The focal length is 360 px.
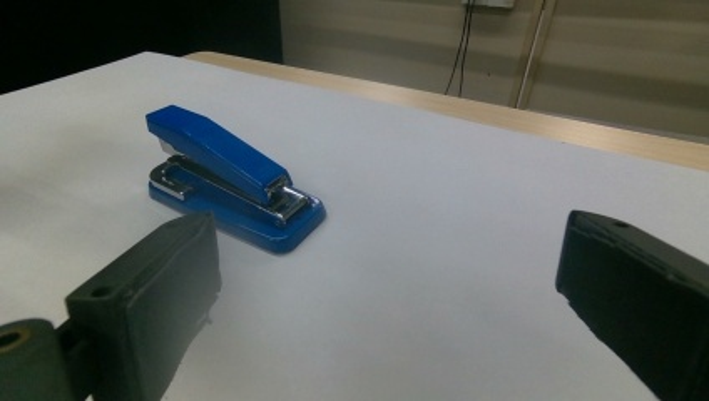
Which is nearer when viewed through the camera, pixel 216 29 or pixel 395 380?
pixel 395 380

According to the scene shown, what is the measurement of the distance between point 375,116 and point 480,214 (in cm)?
16.7

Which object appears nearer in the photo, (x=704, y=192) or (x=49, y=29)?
(x=704, y=192)

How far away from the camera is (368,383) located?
157 mm

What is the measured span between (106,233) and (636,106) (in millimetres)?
1480

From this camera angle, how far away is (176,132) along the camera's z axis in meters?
0.235

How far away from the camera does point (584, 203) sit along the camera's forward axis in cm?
25.0

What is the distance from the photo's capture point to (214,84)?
447 millimetres

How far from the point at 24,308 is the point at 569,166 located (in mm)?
369

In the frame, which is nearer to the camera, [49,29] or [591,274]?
[591,274]

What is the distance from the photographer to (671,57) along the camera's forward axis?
107.9 cm

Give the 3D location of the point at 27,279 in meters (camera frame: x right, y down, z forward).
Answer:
(-0.186, 0.045, 0.206)

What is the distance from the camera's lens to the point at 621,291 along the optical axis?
0.074 m

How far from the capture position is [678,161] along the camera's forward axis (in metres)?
0.324

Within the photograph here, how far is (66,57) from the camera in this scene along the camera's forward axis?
74.5 centimetres

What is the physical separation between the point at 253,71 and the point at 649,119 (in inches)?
50.88

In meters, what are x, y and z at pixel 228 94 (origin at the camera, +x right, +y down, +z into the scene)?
(-0.145, -0.124, 0.420)
